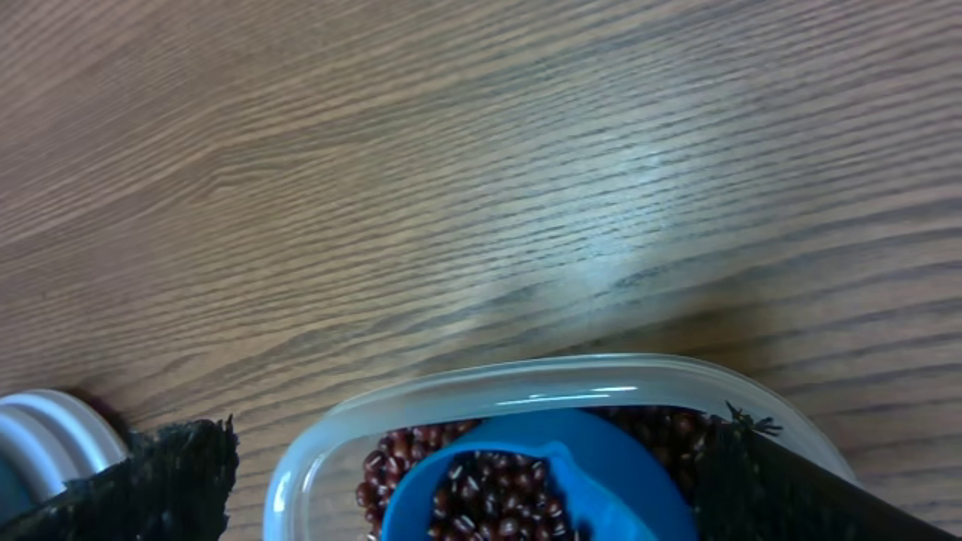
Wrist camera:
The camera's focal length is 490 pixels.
The approach depth from the fingertips to the bowl near (311,513) is about 1.4 inches.
To line up on the bowl near (311,513), the camera view shows the gripper should go down.
The sideways correction needed to align the end effector with the blue scoop near (623,498) is 1.3 inches to the right.
To bring the tool in line with the bowl near (311,513), nudge it left.
Aligning the fingers with the blue scoop near (623,498), as seen in the wrist camera, takes a vertical move of 0.8 inches down.
